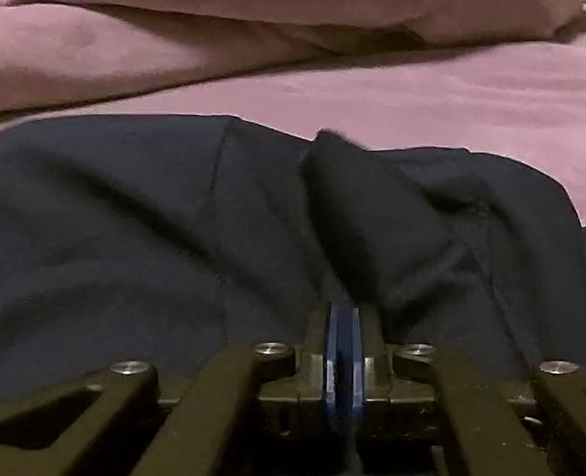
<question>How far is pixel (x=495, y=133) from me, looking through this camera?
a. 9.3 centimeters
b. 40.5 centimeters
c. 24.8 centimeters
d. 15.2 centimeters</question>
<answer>b. 40.5 centimeters</answer>
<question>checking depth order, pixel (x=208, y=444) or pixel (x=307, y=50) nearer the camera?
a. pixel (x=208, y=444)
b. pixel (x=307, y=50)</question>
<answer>a. pixel (x=208, y=444)</answer>
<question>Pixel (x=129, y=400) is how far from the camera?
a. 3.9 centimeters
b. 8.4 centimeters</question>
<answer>b. 8.4 centimeters</answer>
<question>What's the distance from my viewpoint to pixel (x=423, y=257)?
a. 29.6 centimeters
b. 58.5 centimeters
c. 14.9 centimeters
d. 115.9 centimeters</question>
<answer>c. 14.9 centimeters</answer>
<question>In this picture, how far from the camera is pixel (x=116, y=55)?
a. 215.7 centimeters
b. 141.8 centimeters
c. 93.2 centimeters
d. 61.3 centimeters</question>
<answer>d. 61.3 centimeters</answer>
